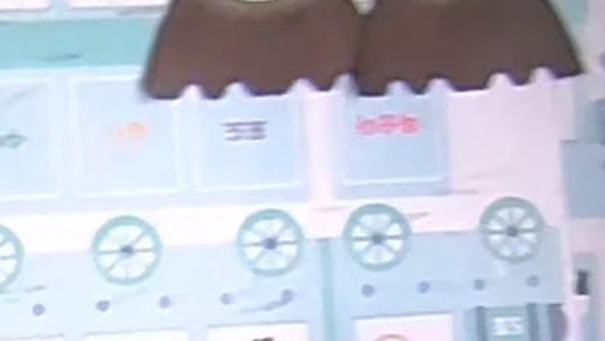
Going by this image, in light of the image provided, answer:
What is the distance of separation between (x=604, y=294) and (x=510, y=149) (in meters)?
0.10

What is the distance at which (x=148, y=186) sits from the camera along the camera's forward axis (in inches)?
25.43

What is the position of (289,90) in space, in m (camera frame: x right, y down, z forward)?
(-0.007, -0.047, 0.662)

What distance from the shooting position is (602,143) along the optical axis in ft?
2.23

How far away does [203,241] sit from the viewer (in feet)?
2.12

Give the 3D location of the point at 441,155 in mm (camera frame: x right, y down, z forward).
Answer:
(82, -9, 675)

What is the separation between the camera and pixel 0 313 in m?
0.63

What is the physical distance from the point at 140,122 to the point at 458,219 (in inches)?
7.56

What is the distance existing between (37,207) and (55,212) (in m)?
0.01

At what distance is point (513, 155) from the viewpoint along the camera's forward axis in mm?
677

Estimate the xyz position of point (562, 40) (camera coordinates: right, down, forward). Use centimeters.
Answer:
(15.6, -7.8, 68.7)

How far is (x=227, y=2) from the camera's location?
660 millimetres

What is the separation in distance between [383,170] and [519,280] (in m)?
0.10

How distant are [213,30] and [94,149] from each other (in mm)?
97

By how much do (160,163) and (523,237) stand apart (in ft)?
0.71

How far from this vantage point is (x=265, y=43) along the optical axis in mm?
662

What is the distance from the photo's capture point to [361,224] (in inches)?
25.98

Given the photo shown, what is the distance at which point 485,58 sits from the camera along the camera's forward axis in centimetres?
68.0
